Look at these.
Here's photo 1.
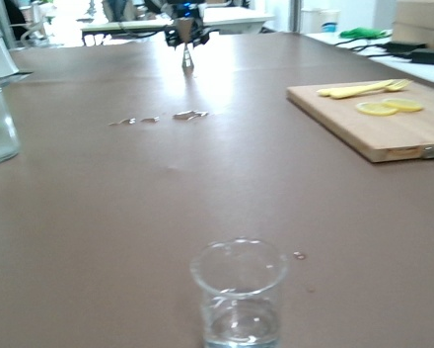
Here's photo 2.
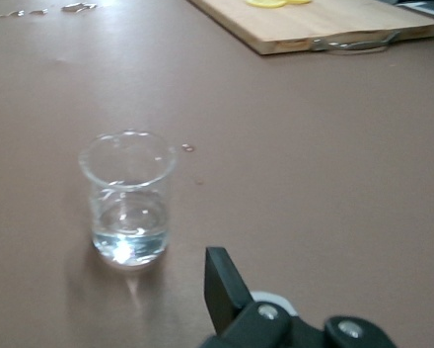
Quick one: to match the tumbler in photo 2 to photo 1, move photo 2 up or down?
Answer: down
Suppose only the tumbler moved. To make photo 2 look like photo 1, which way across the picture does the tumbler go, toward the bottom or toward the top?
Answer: toward the bottom
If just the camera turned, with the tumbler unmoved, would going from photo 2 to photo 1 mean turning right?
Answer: no
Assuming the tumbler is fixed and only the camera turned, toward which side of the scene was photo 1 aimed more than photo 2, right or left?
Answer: left
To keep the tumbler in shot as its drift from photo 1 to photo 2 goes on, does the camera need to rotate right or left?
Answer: left
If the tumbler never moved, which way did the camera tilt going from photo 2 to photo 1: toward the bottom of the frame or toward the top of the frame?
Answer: toward the top of the frame
